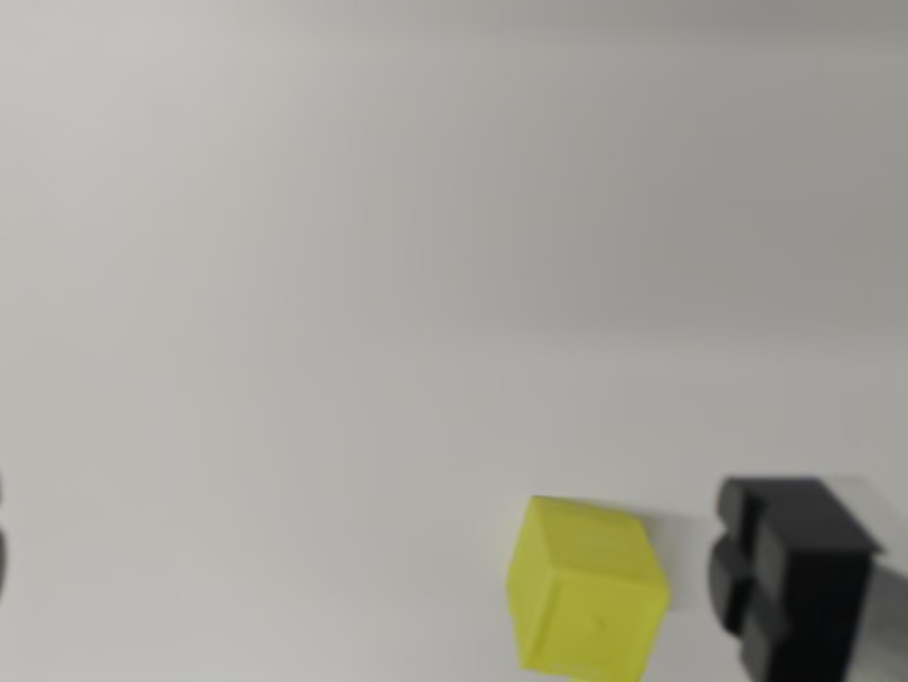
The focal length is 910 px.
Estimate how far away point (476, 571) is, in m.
0.455
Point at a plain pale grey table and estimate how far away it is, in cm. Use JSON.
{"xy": [316, 180], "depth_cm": 39.5}
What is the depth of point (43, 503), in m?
0.452
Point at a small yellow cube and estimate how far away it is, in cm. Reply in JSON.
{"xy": [584, 591], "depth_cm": 39.2}
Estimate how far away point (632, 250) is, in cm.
39.9
